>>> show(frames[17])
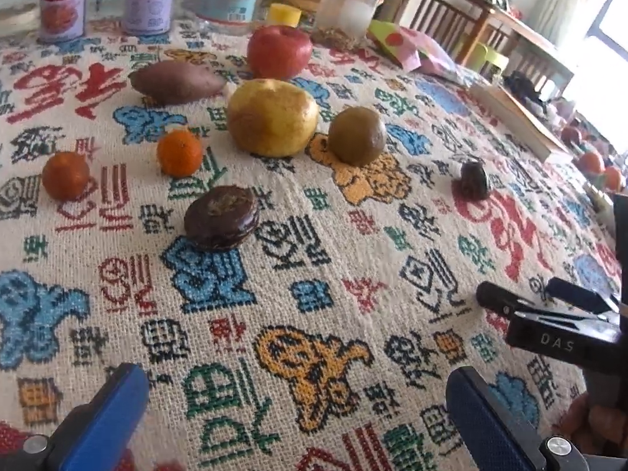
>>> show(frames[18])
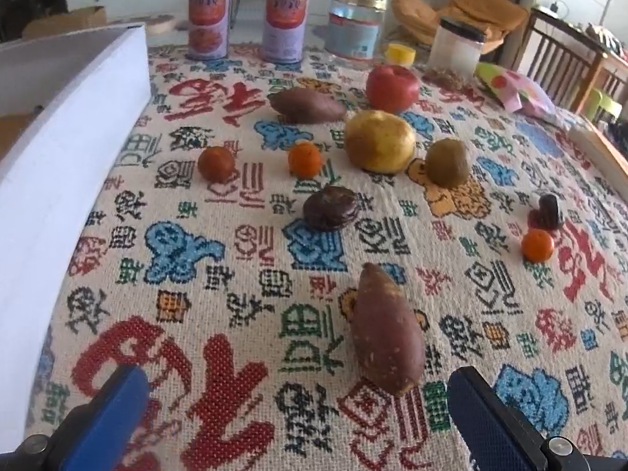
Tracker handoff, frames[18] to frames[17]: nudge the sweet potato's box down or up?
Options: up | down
up
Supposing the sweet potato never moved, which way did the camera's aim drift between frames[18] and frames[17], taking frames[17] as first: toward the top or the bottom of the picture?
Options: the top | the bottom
the top
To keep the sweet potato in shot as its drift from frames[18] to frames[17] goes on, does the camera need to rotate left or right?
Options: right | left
left
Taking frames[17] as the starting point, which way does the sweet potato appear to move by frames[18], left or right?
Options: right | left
right
